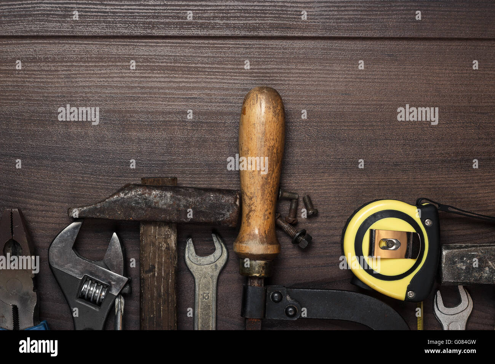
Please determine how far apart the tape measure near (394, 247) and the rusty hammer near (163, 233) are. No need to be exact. 15 centimetres
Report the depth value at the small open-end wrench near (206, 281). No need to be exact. 38 centimetres
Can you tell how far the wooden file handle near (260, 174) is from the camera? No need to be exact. 36 centimetres
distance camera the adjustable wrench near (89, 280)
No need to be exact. 37 centimetres
